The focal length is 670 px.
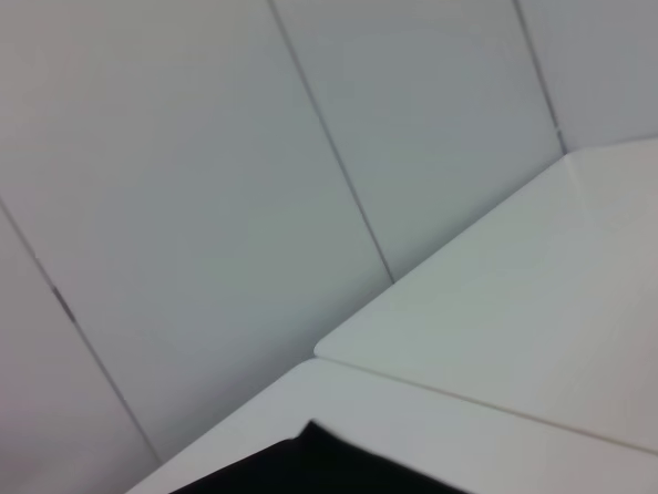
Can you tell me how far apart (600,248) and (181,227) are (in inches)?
19.14

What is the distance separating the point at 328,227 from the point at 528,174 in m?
0.368

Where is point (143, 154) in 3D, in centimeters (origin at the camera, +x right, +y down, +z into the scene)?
(-21.6, -10.8, 78.3)

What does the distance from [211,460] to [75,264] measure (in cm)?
26.4

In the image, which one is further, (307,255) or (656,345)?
(307,255)

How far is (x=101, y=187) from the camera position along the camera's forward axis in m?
0.763

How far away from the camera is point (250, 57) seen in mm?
832

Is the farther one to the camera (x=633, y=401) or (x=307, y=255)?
(x=307, y=255)

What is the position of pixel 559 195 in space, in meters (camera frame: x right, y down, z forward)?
(0.326, -0.073, 0.956)

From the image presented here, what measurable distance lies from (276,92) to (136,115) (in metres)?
0.179

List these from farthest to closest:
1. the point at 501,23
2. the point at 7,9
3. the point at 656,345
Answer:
the point at 501,23
the point at 7,9
the point at 656,345

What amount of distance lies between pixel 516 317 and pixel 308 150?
0.350 m

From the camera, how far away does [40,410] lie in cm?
74.8

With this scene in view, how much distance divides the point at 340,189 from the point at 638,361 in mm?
461

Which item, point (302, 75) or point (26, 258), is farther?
point (302, 75)

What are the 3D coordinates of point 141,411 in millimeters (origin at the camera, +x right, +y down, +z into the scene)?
(-223, 196, 804)

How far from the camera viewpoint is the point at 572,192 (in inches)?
37.22

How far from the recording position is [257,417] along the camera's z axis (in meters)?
0.757

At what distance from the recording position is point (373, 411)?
2.164ft

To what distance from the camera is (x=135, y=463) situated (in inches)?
31.63

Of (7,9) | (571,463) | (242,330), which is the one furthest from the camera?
(242,330)

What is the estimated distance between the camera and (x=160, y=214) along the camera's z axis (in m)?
0.798

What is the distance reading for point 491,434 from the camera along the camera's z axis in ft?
1.809
